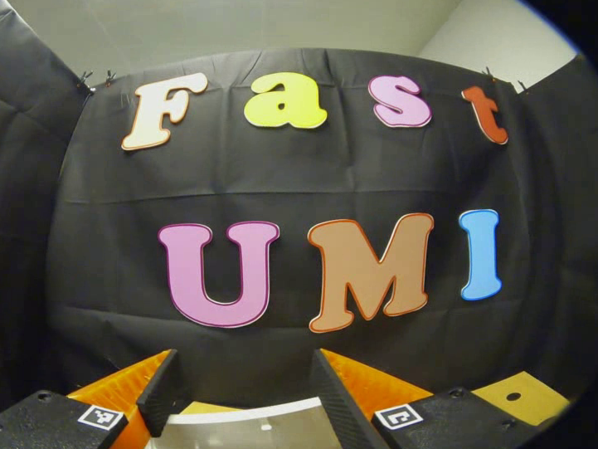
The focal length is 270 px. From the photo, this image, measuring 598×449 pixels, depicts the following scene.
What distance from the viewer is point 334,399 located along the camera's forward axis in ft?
0.313

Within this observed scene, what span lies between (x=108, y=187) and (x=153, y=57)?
179.6 cm

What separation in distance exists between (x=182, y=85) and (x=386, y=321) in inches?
37.46

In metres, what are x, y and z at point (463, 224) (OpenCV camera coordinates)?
(0.444, -0.002, 0.605)

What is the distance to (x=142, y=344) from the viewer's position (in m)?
0.537

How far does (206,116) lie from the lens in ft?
2.054

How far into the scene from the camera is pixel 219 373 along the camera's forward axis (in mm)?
548

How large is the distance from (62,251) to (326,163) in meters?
0.800

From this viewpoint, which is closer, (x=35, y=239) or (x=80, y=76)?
(x=35, y=239)

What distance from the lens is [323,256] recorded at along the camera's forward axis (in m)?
0.570

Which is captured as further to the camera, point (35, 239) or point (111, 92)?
point (111, 92)

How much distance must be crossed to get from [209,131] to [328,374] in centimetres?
66.6

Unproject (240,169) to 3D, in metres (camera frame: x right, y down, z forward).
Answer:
(-0.136, -0.148, 0.599)

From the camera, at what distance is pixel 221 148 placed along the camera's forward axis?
0.607 metres

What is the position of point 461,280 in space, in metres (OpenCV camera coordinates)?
(0.440, 0.159, 0.589)

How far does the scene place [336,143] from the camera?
635 millimetres

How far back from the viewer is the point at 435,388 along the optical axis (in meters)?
0.565

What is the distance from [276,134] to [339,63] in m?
0.393

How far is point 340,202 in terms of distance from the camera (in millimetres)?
599

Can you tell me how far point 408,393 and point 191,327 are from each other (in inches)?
23.50

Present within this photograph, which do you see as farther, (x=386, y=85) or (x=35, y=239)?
(x=386, y=85)
